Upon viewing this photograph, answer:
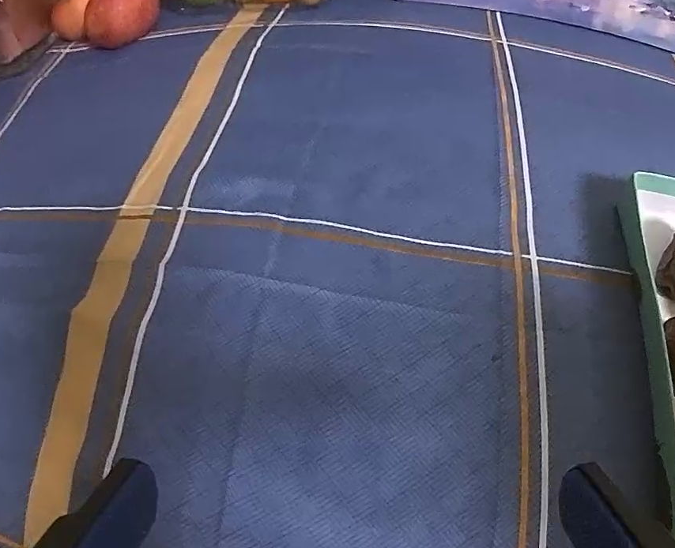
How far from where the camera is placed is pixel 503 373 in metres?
0.217

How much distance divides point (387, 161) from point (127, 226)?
0.540 ft

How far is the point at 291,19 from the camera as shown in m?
0.402

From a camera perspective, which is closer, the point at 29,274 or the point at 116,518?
the point at 116,518

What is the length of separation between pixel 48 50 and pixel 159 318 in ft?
1.360

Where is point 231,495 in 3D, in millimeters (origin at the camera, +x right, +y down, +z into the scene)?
(-47, 96, 193)

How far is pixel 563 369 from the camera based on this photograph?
216 millimetres

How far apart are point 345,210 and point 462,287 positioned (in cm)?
7.9

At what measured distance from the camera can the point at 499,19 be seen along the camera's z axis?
39.6 centimetres

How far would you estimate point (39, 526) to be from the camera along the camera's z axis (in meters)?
0.183

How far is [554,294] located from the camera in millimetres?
239

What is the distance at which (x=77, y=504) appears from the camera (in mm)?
190

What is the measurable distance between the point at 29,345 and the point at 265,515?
0.169 meters

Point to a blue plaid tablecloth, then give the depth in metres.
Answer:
[329,254], 0.258 metres

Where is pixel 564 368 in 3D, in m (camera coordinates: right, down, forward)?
(0.112, 0.045, 0.216)

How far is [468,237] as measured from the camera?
0.855 feet

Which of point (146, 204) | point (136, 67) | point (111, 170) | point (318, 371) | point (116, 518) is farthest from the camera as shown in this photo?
point (136, 67)

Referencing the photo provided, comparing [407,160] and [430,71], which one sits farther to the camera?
[430,71]
